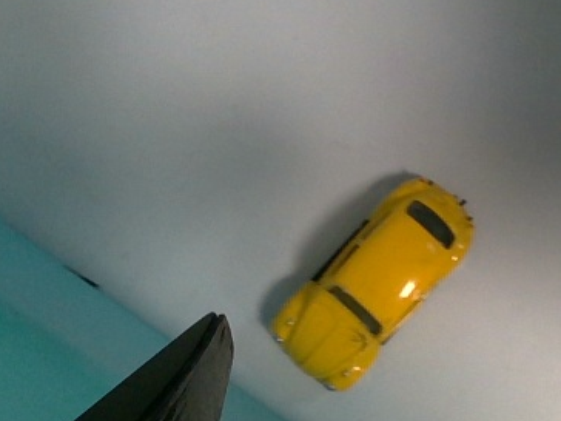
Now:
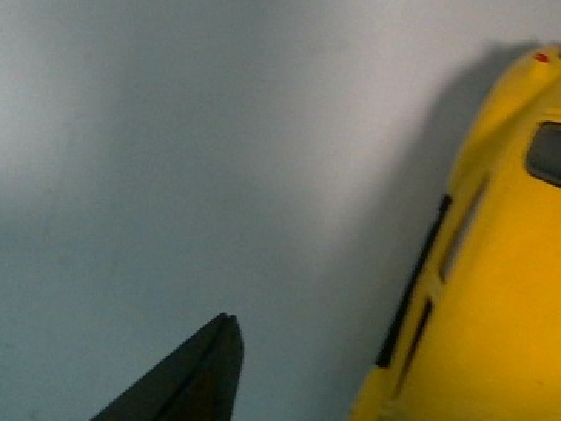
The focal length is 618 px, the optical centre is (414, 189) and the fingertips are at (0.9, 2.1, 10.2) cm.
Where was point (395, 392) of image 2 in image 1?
[331, 276]
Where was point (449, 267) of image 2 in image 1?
[367, 236]
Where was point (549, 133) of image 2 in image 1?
[416, 204]
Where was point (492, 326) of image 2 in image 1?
[378, 258]
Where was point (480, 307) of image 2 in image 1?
[377, 251]
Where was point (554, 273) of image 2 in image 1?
[404, 248]
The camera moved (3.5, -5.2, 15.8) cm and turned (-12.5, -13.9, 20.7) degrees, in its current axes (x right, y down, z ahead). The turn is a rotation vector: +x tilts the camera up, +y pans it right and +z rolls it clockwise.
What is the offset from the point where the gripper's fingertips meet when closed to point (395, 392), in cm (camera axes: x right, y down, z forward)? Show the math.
Same point in image 1: (331, 276)
Lens distortion: small
With the camera's turn undone = (331, 276) rotated by (12.5, 13.9, -20.7) degrees = (491, 139)
Parallax in y = 139 - 392 = -253 px
Pixels from centre = 139 - 189 = -50 px
Depth = (focal length × move down - pixels from centre × move ahead) / parallax = (618 × (-5.2) - (-50) × 15.8) / (-253) = (-3213.6 - (-790)) / (-253) = -2423.6 / (-253) = 9.6 cm
Right of the camera = (x - centre x) × depth / focal length = (395 - 414) × 9.6 / 618 = -0.3 cm
Down from the camera = (y - centre y) × depth / focal length = (392 - 189) × 9.6 / 618 = 3.2 cm
Offset = (right, down, depth) - fingertips = (-0.3, 3.2, 9.6) - (0.9, 2.1, 10.2) = (-1.2, 1.1, -0.6) cm
If I closed now, would that point be between the fingertips? yes
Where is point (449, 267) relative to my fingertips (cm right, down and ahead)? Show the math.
Same point in image 1: (367, 236)
Lens distortion: small
With the camera's turn undone = (367, 236) rotated by (12.5, 13.9, -20.7) degrees = (511, 89)
Parallax in y = 89 - 267 = -178 px
Pixels from centre = 89 - 189 = -100 px
Depth = (focal length × move down - pixels from centre × move ahead) / parallax = (618 × (-5.2) - (-100) × 15.8) / (-178) = (-3213.6 - (-1580)) / (-178) = -1633.6 / (-178) = 9.2 cm
Right of the camera = (x - centre x) × depth / focal length = (449 - 414) × 9.2 / 618 = 0.5 cm
Down from the camera = (y - centre y) × depth / focal length = (267 - 189) × 9.2 / 618 = 1.2 cm
Offset = (right, down, depth) - fingertips = (0.5, 1.2, 9.2) - (0.9, 2.1, 10.2) = (-0.4, -0.9, -1.0) cm
If I closed now, would that point be between the fingertips? maybe
